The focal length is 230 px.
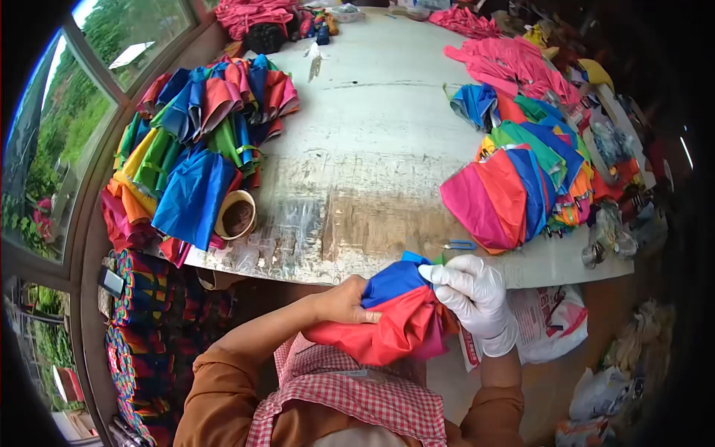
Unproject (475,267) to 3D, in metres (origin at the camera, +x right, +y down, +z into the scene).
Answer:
(0.133, 0.040, 0.215)

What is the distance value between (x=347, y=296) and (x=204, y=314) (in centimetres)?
98.3

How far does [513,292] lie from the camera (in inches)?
34.99

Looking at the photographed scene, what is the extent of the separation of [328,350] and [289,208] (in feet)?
1.350

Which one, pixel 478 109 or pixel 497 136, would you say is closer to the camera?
pixel 497 136

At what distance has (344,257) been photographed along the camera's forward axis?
606 mm

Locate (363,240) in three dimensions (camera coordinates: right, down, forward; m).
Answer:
(0.037, 0.029, 0.617)

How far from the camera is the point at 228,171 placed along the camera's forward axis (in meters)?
0.590

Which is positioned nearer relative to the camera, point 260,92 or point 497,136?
point 497,136

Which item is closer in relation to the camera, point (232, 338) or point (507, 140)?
point (232, 338)

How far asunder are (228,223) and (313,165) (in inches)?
12.28

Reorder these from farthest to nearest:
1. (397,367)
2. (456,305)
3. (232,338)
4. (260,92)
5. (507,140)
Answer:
(260,92) → (507,140) → (397,367) → (232,338) → (456,305)

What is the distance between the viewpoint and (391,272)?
27.7cm

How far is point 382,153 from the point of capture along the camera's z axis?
69.1 centimetres

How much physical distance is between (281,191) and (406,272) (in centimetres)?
52.5

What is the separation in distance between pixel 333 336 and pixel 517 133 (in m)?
0.817

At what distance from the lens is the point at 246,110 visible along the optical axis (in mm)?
691

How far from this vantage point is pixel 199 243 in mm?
549

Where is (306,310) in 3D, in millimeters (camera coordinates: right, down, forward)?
(-67, 122, 327)

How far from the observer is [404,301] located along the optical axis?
0.779 ft

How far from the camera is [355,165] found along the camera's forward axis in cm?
68.3

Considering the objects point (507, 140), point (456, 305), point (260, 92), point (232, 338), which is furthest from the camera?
point (260, 92)

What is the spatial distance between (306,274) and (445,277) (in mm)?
440
